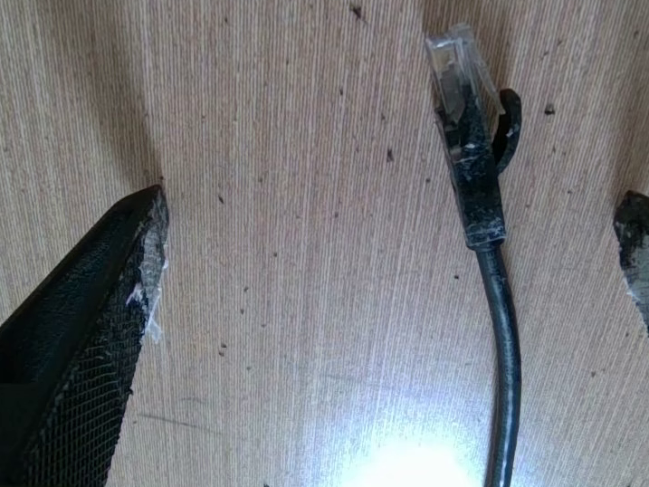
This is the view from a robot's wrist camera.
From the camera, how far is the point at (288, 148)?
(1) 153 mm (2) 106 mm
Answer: (2)
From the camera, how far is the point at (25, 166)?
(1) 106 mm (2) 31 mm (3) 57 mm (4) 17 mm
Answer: (1)
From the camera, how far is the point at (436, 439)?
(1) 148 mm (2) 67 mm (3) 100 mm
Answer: (1)
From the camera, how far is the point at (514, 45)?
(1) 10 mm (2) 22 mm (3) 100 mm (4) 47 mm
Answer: (3)
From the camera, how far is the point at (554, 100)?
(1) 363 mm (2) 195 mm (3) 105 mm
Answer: (3)
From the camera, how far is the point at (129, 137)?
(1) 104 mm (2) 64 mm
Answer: (1)
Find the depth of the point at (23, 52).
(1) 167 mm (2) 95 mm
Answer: (2)
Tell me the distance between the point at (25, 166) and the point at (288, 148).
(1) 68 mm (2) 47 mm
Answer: (2)
